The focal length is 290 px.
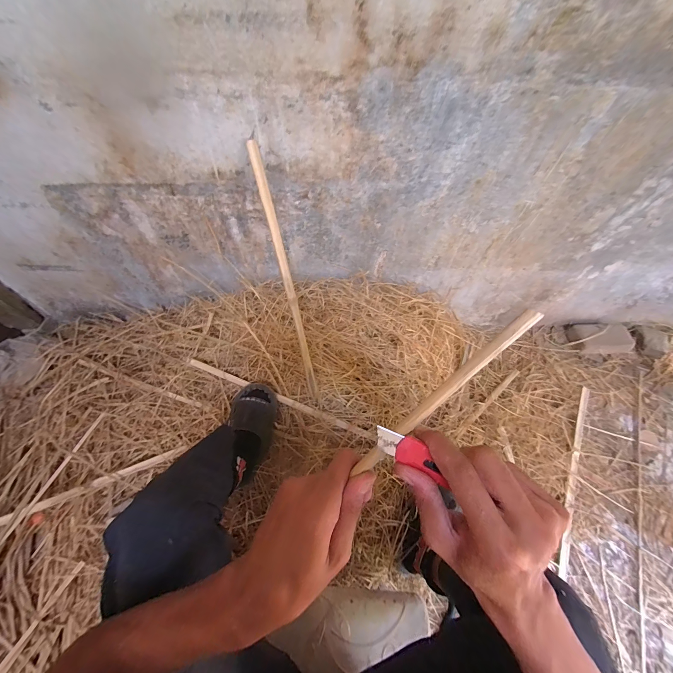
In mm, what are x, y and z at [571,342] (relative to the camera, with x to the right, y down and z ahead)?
(901, 21, 1107)

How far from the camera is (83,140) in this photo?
0.598 meters

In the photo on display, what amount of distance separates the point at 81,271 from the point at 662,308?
6.588 ft

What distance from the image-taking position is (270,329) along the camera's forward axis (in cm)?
90.8

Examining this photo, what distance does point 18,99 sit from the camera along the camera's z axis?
530 mm

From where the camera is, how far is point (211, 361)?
91.9 centimetres

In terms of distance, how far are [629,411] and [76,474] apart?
1.757 m

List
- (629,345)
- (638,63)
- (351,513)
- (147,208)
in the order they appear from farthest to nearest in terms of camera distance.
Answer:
(629,345), (147,208), (638,63), (351,513)

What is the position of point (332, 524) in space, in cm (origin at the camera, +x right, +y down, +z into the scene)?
(-0.3, 14.2, 21.8)

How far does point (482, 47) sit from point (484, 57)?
0.60 inches

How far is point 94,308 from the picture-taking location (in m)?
1.042

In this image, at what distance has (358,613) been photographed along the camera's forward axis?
53.7 cm

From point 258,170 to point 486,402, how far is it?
3.008 ft

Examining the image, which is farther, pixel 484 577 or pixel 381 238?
pixel 381 238

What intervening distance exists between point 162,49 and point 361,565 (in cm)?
110.8

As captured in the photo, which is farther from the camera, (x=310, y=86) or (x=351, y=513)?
(x=310, y=86)

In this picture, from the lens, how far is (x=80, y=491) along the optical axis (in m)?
0.737

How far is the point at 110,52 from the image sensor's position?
18.77 inches

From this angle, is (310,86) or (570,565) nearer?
(310,86)

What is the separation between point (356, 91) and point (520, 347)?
40.78 inches

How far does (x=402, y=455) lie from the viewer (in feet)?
0.717

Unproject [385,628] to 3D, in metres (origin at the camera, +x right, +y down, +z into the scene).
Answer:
(0.090, 0.537, 0.532)

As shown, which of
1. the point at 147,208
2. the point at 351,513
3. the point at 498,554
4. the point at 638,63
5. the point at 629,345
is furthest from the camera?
the point at 629,345
